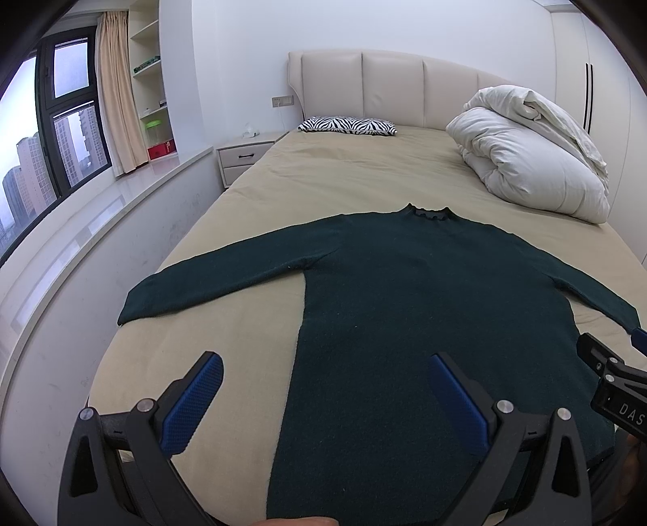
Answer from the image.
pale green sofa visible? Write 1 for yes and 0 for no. 0
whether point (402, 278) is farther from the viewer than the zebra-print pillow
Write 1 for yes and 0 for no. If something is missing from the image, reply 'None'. 0
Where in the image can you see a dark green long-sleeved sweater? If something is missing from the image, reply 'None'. (404, 308)
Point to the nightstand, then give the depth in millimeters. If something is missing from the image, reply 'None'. (243, 156), 1568 millimeters
